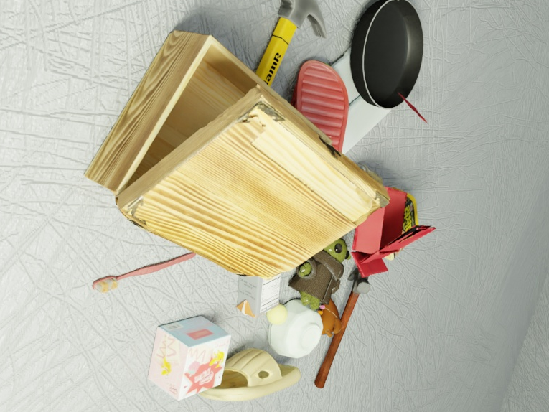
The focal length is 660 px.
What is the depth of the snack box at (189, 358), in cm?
105.6
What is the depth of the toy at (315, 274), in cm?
129.4
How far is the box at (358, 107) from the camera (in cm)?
124.7
